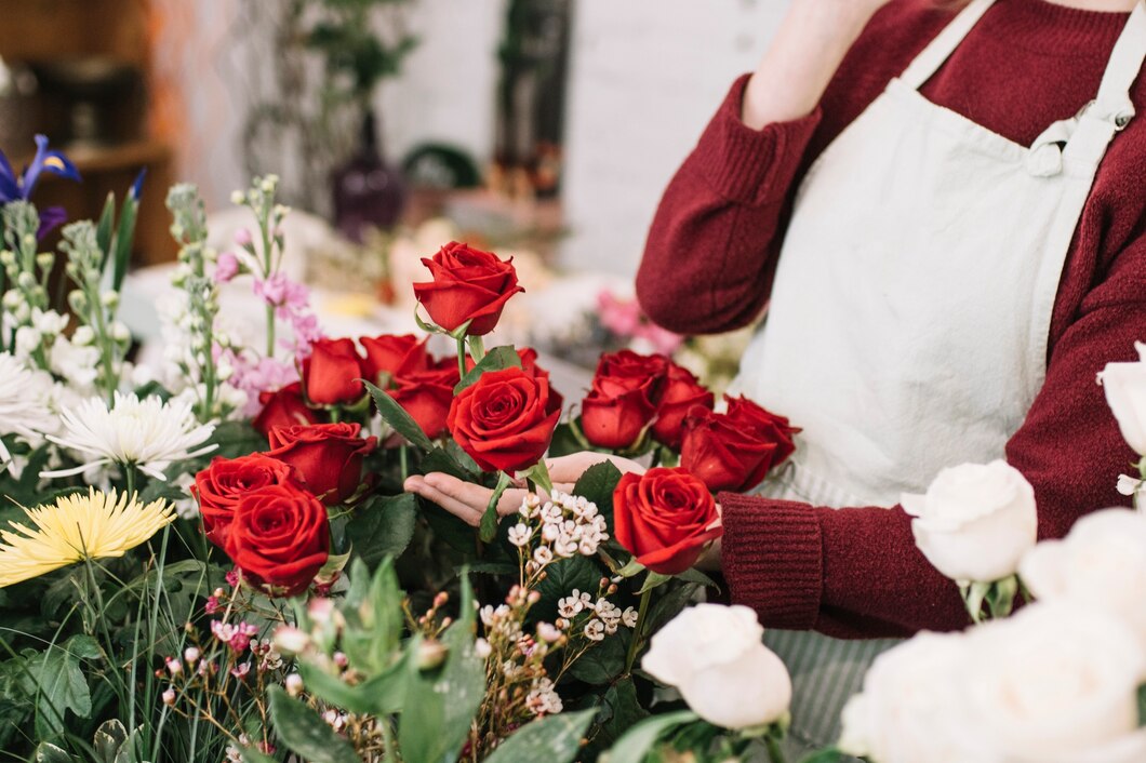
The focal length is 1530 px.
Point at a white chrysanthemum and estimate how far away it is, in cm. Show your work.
Position in the image: (133, 433)
Edge pixels: (49, 438), (213, 431)
Span in the image = sqrt((213 - 49)^2 + (438 - 431)^2) = 164 px
Real span ≈ 10.5 cm
Distance = focal length * real span / span in the image = 1530 * 10.5 / 164 = 98.0 cm
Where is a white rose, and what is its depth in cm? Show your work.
Position in the image: (721, 666)
Edge pixels: (664, 627), (786, 710)
Span in the image = sqrt((786 - 664)^2 + (710 - 627)^2) = 148 px
Real span ≈ 7.5 cm
Distance = focal length * real span / span in the image = 1530 * 7.5 / 148 = 77.5 cm
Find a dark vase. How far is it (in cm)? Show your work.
Position in the image: (367, 188)
Edge pixels: (360, 242), (373, 112)
Span in the image = sqrt((373 - 360)^2 + (242 - 112)^2) = 131 px
Real span ≈ 24.0 cm
Distance = focal length * real span / span in the image = 1530 * 24.0 / 131 = 280.3 cm
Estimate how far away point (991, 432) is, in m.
1.17
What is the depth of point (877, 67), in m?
1.25
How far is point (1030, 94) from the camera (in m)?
1.15
